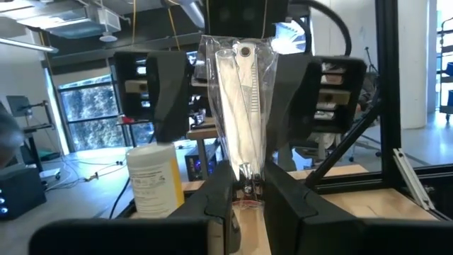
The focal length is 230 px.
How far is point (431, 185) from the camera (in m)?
0.579
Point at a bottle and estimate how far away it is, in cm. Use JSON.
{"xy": [153, 167], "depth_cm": 47.0}
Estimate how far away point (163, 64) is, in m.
0.154
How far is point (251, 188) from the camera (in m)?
0.103
